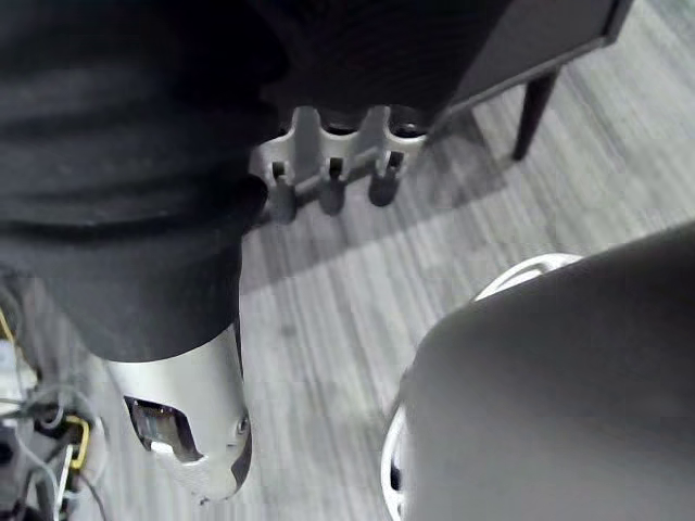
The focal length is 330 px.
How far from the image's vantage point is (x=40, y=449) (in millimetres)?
793

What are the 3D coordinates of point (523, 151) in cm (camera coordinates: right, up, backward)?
(34.1, 22.2, -60.6)

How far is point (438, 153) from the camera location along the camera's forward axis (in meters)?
0.675

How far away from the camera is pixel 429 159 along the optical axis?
0.679 m

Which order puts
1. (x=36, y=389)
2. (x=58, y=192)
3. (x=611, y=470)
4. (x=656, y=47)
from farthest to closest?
(x=36, y=389) > (x=656, y=47) > (x=611, y=470) > (x=58, y=192)

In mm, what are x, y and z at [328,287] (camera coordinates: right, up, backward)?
(-23, -33, -690)

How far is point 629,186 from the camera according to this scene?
21.42 inches

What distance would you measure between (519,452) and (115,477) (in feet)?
3.044

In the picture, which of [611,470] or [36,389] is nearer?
[611,470]

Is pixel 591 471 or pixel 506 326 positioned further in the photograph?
pixel 506 326

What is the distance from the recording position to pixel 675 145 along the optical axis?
1.752 feet

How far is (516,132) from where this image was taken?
630 mm

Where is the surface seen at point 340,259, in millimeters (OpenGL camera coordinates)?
(2, 25, -697)

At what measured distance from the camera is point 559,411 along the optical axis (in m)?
0.121

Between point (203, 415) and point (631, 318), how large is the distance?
5.87 inches

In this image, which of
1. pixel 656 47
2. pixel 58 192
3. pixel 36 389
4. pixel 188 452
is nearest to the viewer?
pixel 58 192

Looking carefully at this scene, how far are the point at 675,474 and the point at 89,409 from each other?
1.066 m

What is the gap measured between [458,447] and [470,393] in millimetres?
23

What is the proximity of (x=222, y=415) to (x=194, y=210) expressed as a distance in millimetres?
53

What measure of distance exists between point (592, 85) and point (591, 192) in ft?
0.717

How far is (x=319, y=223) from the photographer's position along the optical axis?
73.6 centimetres

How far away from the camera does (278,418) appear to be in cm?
63.9

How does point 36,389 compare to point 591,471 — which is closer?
point 591,471
